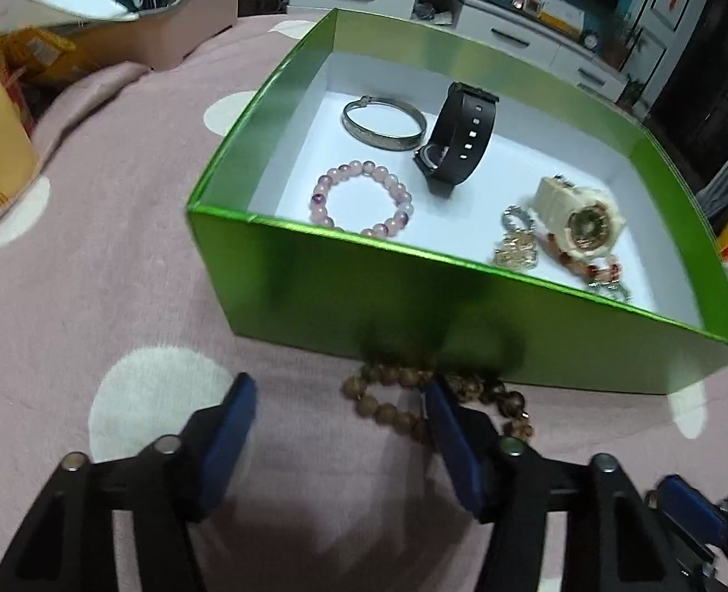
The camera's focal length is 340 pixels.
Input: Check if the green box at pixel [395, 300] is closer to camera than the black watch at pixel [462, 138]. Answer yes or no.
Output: yes
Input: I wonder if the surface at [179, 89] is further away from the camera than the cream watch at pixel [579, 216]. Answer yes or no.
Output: yes
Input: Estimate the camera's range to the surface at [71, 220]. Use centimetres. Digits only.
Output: 14.0
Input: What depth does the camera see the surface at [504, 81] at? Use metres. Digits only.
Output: 0.200
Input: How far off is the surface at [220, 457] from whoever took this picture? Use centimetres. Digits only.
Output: 7.8
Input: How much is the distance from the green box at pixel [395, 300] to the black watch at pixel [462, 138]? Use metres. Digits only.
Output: 0.105
